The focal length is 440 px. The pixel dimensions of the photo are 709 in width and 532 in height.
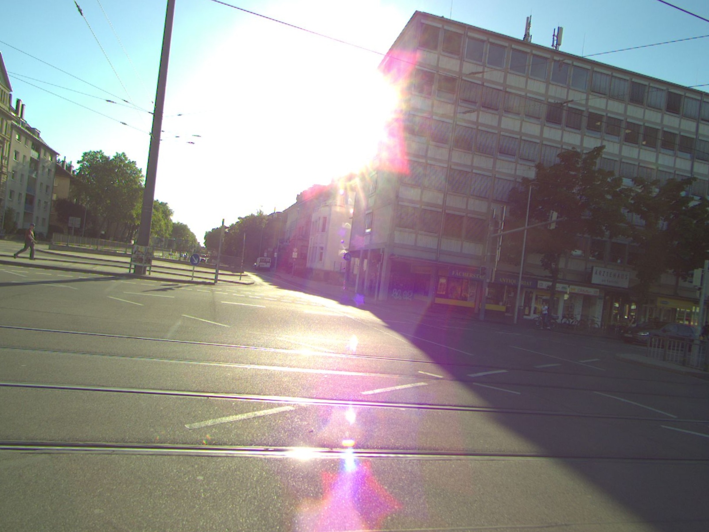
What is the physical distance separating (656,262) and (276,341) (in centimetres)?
3158

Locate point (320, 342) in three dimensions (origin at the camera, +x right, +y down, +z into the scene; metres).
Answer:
(-0.77, 1.63, 9.60)

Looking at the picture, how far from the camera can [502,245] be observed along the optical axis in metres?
32.9

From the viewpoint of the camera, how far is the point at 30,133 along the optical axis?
213ft

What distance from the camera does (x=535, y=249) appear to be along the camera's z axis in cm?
2911

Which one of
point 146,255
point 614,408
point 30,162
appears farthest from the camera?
point 30,162

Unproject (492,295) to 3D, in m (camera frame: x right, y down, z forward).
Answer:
(10.53, 2.15, 33.60)

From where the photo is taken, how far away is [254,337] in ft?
29.8

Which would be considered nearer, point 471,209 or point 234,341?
point 234,341

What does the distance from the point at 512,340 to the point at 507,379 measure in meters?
8.63

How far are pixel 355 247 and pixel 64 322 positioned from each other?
1280 inches

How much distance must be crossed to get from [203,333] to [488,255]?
71.5 feet

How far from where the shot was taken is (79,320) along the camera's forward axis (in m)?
8.31

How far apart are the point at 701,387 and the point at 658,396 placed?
2.95 metres

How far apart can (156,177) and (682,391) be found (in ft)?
66.8

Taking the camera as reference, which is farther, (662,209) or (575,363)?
(662,209)

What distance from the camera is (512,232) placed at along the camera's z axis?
83.1ft

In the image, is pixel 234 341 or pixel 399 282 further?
pixel 399 282

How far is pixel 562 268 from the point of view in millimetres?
34248

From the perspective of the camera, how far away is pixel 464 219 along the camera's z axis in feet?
105

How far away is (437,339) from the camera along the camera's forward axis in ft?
43.5

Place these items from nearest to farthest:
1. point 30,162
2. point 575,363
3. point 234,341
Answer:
1. point 234,341
2. point 575,363
3. point 30,162

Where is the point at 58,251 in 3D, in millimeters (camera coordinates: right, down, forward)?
(-27420, -1319, 39715)
